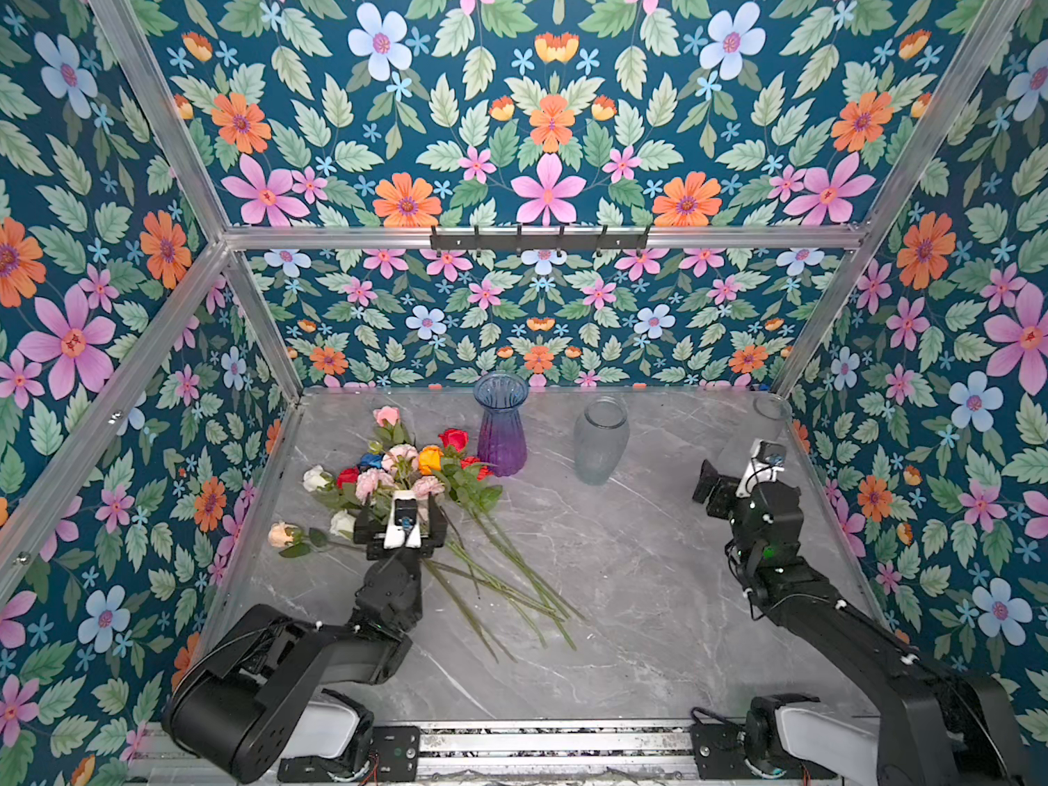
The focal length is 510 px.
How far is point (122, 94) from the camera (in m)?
0.732
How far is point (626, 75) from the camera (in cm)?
75.4
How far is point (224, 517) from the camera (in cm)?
99.4
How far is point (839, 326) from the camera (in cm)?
106.0
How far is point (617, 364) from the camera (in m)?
1.204
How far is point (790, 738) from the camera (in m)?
0.625
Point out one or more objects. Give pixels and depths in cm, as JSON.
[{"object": "aluminium back crossbar", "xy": [545, 240], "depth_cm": 94.3}, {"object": "aluminium base rail", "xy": [542, 776], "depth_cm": 73.4}]
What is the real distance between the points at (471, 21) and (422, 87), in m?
0.113
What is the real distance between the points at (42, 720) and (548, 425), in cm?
92.3
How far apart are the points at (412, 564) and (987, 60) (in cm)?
109.4
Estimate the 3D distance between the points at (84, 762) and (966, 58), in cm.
155.3
